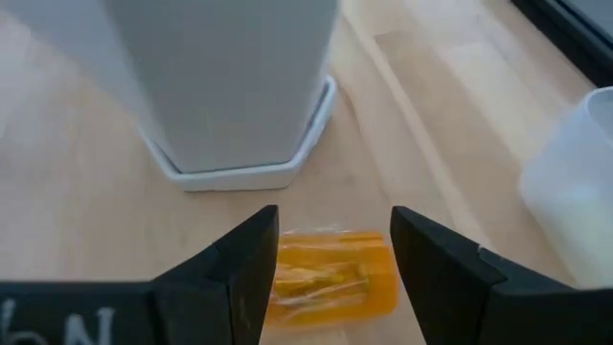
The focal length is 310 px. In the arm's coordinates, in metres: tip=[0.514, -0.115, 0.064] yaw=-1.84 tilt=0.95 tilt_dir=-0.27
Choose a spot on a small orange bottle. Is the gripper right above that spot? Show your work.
Small orange bottle: at (334, 273)
Spot straight below the gripper: (330, 249)
Error right in the picture ≈ 0.001 m
Error up in the picture ≈ -0.009 m
Picture right, in the arm's axes = (cos(yaw), sin(yaw)) = (cos(-1.84), sin(-1.84)) = (-0.266, -0.964)
Picture up, in the arm's axes = (-sin(yaw), cos(yaw)) = (0.964, -0.266)
Move = error right × picture right + error up × picture up = 0.001 × (-0.266, -0.964) + (-0.009) × (0.964, -0.266) = (-0.009, 0.001) m
Target = tip + move = (0.514, -0.115) + (-0.009, 0.001) = (0.505, -0.114) m
Distance to move = √((-0.009)² + 0.001²) = 0.009 m
Lined up (within 0.02 m)? 0.009 < 0.02, so yes
